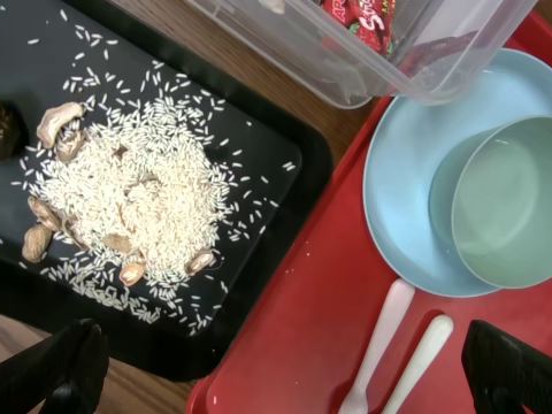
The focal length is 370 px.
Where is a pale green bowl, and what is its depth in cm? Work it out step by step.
Pixel: (519, 179)
Edges: (496, 129), (544, 280)
Span in pixels = sqrt((544 - 496)**2 + (280 - 129)**2) = 158 px
Actual span ~ 11.7 cm
Distance from the camera = focal length * actual span / span in pixels = 370 * 11.7 / 158 = 27.4 cm
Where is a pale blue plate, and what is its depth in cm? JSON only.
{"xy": [519, 91], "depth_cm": 27.8}
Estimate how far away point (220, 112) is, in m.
0.251
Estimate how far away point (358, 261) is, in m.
0.292
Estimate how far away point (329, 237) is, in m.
0.284
